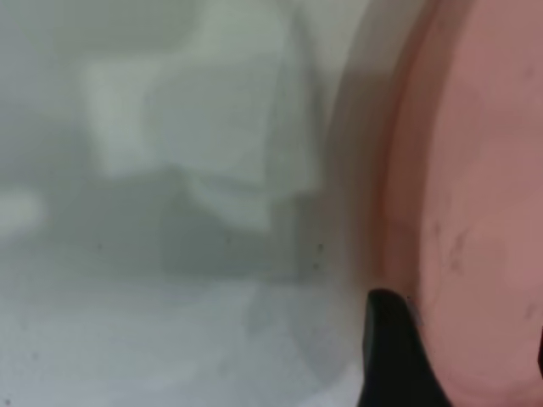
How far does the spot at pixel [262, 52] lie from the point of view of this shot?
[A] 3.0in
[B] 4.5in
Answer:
[B] 4.5in
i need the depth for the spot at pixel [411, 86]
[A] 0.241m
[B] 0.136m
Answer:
[B] 0.136m
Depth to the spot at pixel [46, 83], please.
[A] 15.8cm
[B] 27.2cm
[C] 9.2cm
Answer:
[C] 9.2cm
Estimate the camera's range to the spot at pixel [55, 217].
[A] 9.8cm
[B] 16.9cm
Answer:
[A] 9.8cm
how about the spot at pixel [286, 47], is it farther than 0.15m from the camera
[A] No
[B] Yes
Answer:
[A] No
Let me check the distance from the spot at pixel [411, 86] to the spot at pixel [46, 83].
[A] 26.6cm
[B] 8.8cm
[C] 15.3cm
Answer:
[B] 8.8cm
